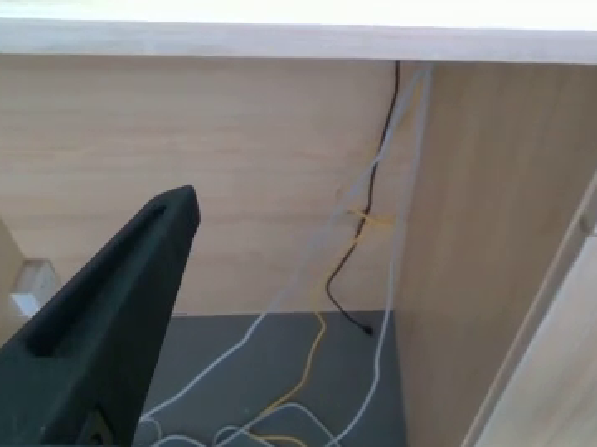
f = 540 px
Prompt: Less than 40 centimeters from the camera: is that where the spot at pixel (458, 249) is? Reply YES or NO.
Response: NO

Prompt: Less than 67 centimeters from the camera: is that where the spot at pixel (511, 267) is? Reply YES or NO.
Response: YES

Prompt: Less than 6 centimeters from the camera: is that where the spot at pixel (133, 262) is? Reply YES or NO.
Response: NO

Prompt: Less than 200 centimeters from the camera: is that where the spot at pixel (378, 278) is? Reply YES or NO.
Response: YES

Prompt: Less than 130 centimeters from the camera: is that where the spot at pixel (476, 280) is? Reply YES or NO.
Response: YES

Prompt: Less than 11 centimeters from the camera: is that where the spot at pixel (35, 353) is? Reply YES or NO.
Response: YES

